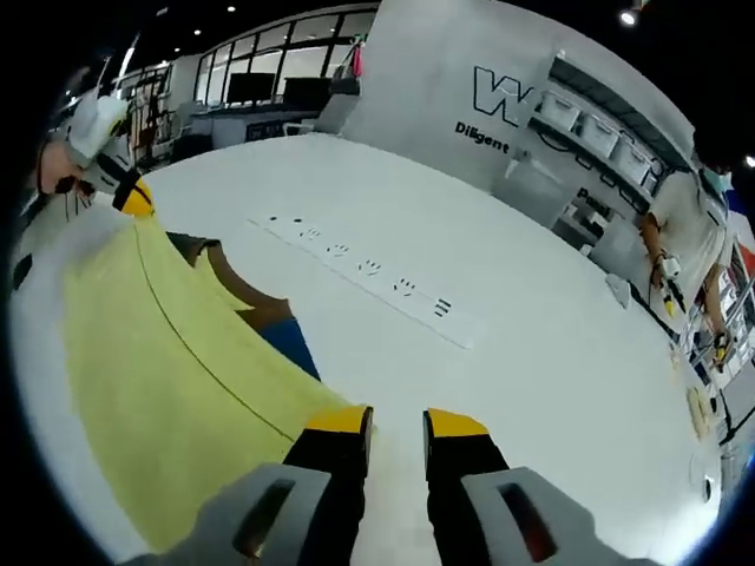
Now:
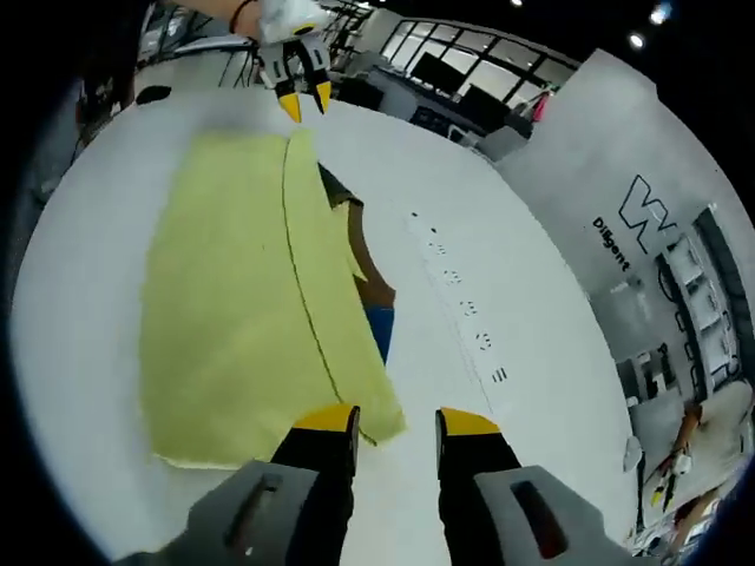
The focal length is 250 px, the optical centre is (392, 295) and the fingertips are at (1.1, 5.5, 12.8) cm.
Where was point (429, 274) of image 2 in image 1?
[313, 257]
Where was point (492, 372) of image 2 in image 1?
[432, 309]
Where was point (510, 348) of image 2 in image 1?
[437, 277]
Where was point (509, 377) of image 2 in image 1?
[453, 304]
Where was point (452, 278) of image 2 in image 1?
[338, 251]
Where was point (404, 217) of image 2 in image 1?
[264, 226]
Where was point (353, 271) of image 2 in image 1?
[235, 307]
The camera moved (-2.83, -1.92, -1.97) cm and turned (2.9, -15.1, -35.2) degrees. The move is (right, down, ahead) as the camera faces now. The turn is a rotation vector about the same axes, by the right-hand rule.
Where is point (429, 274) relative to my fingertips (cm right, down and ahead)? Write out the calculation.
In image 1: (313, 257)
Lens distortion: too large to triangulate
Depth ≈ 27.1 cm
Right of the camera ≈ 4.2 cm
Down from the camera ≈ -2.4 cm
Offset = (right, down, depth) − fingertips = (4.2, -2.4, 27.1) − (1.1, 5.5, 12.8) = (3.1, -7.9, 14.3) cm
Is that point where the fingertips would close? no
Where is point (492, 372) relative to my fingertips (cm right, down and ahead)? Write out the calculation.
In image 1: (432, 309)
Lens distortion: too large to triangulate
Depth ≈ 24.0 cm
Right of the camera ≈ 10.6 cm
Down from the camera ≈ 8.1 cm
Offset = (right, down, depth) − fingertips = (10.6, 8.1, 24.0) − (1.1, 5.5, 12.8) = (9.5, 2.6, 11.2) cm
Is that point where the fingertips would close? no
